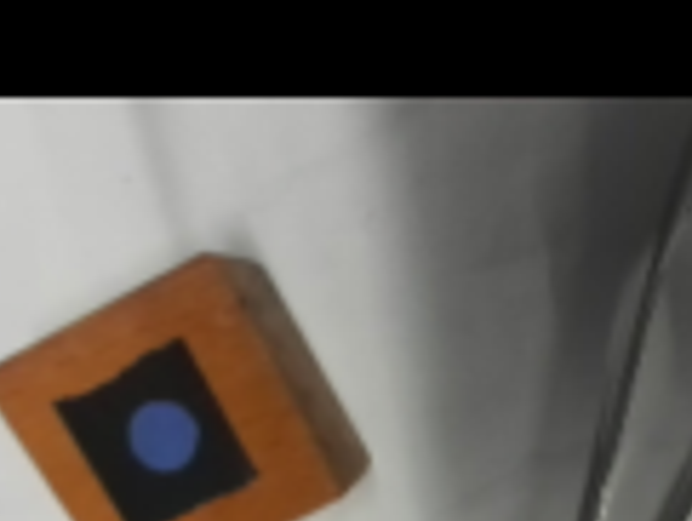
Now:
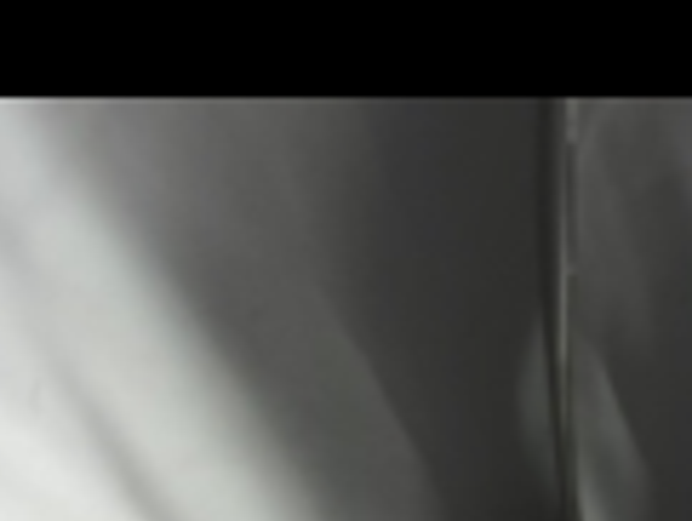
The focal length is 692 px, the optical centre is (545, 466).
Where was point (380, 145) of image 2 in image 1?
[606, 137]
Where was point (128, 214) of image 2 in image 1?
[455, 134]
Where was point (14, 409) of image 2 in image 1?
[351, 225]
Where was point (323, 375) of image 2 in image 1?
[532, 257]
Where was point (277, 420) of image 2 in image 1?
[498, 275]
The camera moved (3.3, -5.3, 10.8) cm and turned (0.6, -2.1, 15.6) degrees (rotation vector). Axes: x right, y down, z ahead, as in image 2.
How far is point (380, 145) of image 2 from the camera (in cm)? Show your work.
In image 1: (606, 137)
Lens distortion: small
Without the rotation = (606, 137) rotated by (-0.6, 2.1, -15.6) degrees = (541, 138)
Parallax in x = 541 - 380 = 161 px
Pixels from centre = 541 - 545 = -4 px
Depth = (focal length * move right - pixels from centre * move ahead) / parallax = (692 * 3.3 - (-4) * 10.8) / 161 = (2283.6 - (-43.2)) / 161 = 2326.8 / 161 = 14.5 cm
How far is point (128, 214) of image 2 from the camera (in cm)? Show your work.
In image 1: (455, 134)
Lens distortion: small
Without the rotation = (455, 134) rotated by (-0.6, 2.1, -15.6) degrees = (397, 177)
Parallax in x = 397 - 128 = 269 px
Pixels from centre = 397 - 545 = -148 px
Depth = (focal length * move right - pixels from centre * move ahead) / parallax = (692 * 3.3 - (-148) * 10.8) / 269 = (2283.6 - (-1598.4)) / 269 = 3882 / 269 = 14.4 cm
